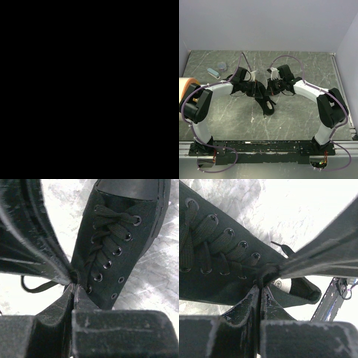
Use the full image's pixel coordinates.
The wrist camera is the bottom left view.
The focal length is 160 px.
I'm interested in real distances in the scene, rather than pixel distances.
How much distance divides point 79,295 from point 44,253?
0.148ft

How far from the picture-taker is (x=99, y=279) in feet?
0.544

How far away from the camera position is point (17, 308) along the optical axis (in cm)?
32.3

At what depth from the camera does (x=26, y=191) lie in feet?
0.345

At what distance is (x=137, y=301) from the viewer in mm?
206

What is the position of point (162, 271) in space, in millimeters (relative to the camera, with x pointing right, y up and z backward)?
(84, -4, -188)

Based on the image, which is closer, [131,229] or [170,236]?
[131,229]

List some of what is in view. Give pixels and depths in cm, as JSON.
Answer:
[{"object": "shoe", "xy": [120, 250], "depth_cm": 15.8}]

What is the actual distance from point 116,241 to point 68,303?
86mm

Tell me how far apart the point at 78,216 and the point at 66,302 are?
163mm

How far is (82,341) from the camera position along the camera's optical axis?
31mm

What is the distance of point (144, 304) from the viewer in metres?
0.202

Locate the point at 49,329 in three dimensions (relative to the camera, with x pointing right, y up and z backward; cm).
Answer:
(-1.1, -1.7, -4.5)

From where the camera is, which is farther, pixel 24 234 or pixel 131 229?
pixel 131 229

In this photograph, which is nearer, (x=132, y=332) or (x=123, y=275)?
(x=132, y=332)

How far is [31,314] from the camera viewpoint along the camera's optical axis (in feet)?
1.000

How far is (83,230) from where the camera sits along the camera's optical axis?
19.4 cm
